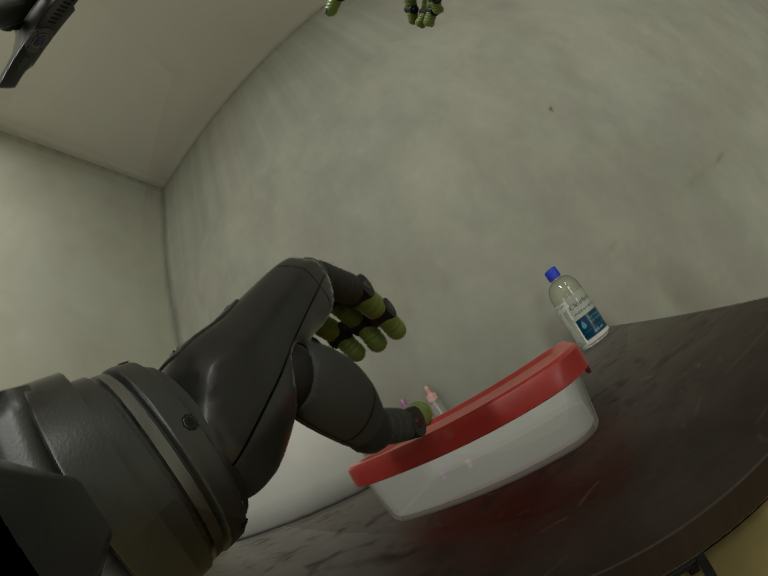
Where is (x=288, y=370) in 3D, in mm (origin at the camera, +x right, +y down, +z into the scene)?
(-28, 24, 86)

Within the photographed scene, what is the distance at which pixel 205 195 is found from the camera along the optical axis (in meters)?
1.34

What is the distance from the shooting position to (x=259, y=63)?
54.88 inches

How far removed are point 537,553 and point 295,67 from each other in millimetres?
1667

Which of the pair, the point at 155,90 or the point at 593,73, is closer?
the point at 593,73

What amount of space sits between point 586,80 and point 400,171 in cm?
60.5

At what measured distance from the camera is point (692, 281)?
1.441 feet

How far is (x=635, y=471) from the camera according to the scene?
85 millimetres

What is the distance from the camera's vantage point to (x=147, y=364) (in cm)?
105.8

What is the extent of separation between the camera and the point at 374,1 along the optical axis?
103.8 cm

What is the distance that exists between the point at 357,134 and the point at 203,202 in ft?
3.02

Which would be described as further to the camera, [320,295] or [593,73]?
[593,73]

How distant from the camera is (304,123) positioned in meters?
1.06

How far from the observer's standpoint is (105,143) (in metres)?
1.20

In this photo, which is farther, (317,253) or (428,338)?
(317,253)

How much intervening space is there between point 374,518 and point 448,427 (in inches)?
5.78

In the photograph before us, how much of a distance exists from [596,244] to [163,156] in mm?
2243

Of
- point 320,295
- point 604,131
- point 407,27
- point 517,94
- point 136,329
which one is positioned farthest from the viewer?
point 136,329

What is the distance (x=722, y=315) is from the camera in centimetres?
12.8

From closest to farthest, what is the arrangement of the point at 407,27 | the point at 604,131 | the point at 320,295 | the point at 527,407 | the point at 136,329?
the point at 320,295
the point at 527,407
the point at 604,131
the point at 407,27
the point at 136,329

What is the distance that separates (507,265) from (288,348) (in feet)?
2.10

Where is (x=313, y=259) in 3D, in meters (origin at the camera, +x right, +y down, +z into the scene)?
(-0.033, -0.013, 0.143)

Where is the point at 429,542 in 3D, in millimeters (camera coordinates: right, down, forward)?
(26, 148, 138)
